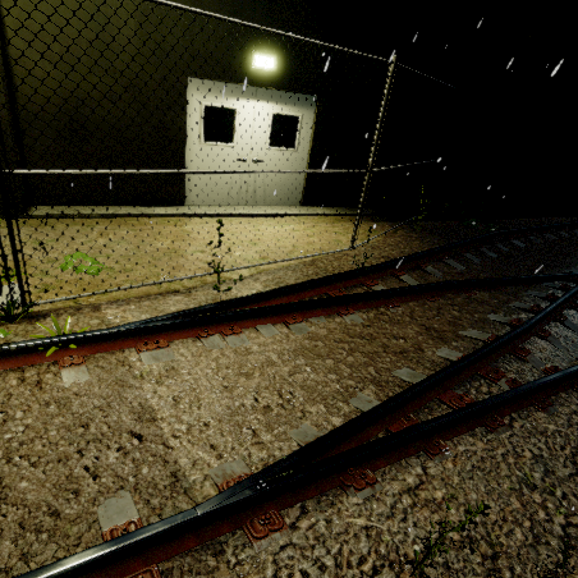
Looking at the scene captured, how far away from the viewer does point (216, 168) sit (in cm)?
915

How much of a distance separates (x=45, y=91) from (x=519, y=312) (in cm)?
835

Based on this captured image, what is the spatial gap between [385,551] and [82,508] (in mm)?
1826

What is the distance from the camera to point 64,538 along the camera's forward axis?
6.92ft

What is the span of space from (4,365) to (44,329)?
0.73 meters

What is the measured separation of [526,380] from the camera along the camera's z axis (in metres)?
4.28

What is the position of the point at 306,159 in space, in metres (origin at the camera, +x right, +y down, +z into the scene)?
(0.38, -3.08, 10.13)

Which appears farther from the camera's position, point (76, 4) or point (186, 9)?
point (76, 4)

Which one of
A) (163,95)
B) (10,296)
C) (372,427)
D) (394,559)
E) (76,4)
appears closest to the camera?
(394,559)

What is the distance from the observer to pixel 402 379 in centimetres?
400

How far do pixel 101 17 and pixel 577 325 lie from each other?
346 inches

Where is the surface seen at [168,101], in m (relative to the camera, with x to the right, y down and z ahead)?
(-2.35, -3.57, 8.07)

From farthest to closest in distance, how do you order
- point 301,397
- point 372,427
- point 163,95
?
point 163,95 > point 301,397 > point 372,427

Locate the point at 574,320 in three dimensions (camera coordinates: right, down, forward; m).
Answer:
(3.97, 0.46, 5.88)

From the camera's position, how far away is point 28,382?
318 cm

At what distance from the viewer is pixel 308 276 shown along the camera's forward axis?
20.2 ft

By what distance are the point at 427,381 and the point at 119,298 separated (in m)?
3.71

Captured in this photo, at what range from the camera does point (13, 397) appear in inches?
119

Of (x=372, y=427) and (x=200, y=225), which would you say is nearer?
(x=372, y=427)

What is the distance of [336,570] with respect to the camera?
2.21m

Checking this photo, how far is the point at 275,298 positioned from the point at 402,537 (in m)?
3.02

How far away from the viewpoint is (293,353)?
416 centimetres

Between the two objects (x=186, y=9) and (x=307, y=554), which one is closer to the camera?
(x=307, y=554)
